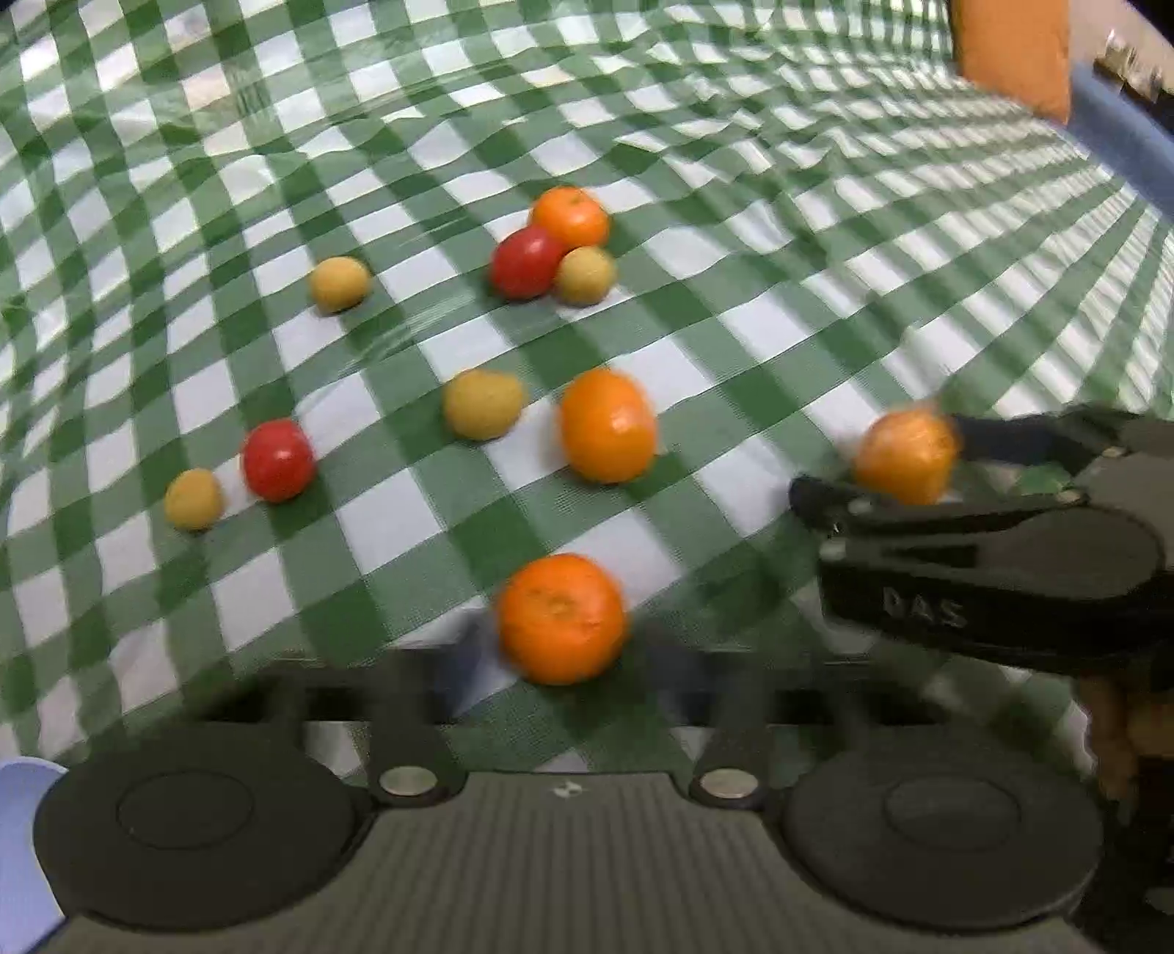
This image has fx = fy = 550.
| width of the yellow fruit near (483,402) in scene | 1.1 inches. |
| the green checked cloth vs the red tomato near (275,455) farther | The green checked cloth. |
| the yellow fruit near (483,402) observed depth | 7.4 inches. |
